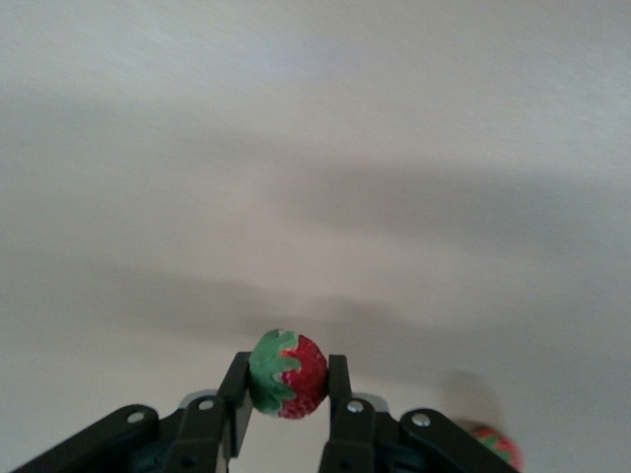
I'd like the distance from the camera to point <345, 234>. Use m.
Answer: Roughly 0.191 m from the viewpoint.
Which sits closer to the camera, point <152, 129> or point <574, 436>, in this frame?
Answer: point <152, 129>
Do you think point <83, 100> or point <55, 335> is closer to the camera?
Answer: Point <83, 100> sits closer.
Along the viewing direction, how far away is point <186, 304> in m?
Answer: Somewhere near 0.208 m.
what is distance of point <106, 378> to the camera
Use m.
Answer: I'd say 0.226 m.
